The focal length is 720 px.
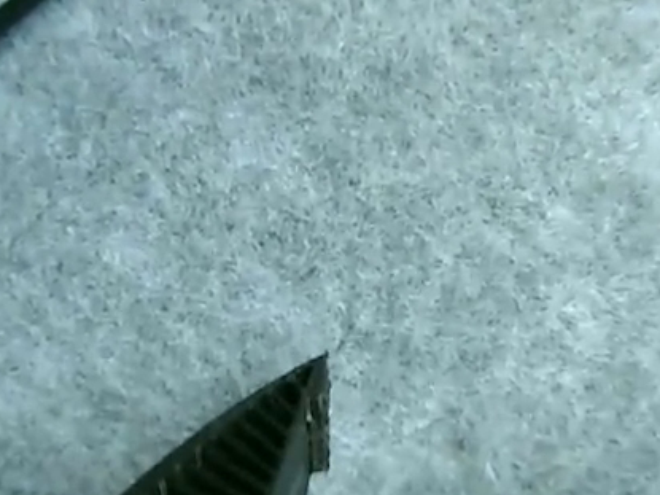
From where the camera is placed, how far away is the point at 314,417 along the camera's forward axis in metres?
0.115

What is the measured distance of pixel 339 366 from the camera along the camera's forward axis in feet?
0.411

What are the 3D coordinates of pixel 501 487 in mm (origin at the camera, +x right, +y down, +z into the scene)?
(31, 43, 126)

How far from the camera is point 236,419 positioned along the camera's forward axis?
0.107m

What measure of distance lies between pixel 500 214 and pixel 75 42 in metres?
0.076

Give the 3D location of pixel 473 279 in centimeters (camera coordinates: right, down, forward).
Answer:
(2.5, 0.6, 12.5)

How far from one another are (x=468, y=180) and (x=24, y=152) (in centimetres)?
7.4

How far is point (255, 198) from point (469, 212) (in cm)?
3.7

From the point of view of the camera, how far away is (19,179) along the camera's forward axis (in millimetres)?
123

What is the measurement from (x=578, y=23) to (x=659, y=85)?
18 mm

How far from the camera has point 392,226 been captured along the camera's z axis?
4.87 inches

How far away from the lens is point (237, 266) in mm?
124

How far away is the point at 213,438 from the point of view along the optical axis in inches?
4.09

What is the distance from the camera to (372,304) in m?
0.125

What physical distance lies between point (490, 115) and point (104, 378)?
0.080 meters

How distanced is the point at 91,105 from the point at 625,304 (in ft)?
0.320

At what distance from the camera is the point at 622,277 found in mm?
125

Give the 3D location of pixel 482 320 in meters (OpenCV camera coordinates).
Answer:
(0.027, 0.013, 0.125)
